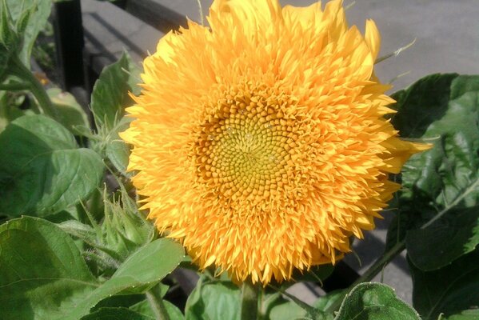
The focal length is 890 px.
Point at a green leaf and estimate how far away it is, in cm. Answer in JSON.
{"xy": [112, 93], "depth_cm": 52.4}
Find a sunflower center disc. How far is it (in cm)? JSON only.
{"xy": [246, 148], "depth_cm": 42.1}
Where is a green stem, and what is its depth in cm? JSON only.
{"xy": [369, 274], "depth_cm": 47.7}
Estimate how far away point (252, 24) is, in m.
0.395
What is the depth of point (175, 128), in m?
0.409
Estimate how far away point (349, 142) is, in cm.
38.9
